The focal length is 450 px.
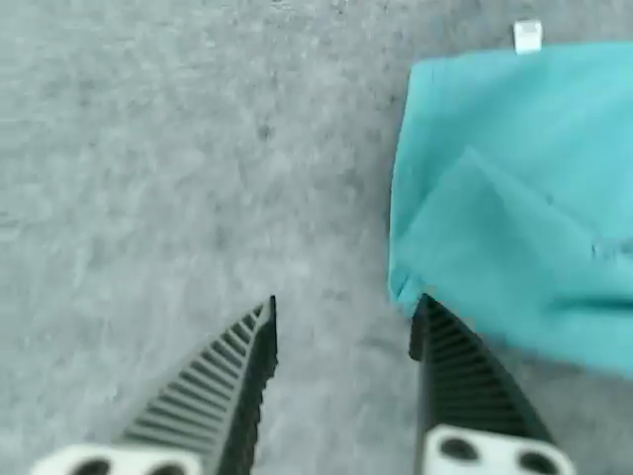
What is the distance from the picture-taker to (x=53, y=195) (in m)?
0.258

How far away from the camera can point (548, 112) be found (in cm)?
22.1

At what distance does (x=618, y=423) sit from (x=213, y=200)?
23.4cm

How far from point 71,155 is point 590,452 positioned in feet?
1.041

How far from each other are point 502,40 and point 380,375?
0.186m

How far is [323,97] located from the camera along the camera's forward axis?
0.244 metres

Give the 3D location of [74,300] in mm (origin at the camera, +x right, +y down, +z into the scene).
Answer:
(-134, 34, 250)

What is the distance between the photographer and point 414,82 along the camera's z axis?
9.14 inches

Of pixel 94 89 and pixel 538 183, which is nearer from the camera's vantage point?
pixel 538 183

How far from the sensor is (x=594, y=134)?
0.217 metres

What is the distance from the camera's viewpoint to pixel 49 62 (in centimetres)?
26.5

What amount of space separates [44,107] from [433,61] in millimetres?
224

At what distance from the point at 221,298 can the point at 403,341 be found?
9.9 centimetres

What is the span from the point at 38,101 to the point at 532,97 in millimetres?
275

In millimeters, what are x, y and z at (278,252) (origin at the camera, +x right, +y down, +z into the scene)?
(-20, 7, 240)

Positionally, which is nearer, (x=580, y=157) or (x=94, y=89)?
(x=580, y=157)

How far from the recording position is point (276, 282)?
0.783 ft

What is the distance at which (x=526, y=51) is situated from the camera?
0.227 m

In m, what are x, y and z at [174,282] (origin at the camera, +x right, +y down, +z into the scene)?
(-0.077, 0.023, 0.245)

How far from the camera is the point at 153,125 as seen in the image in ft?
0.837
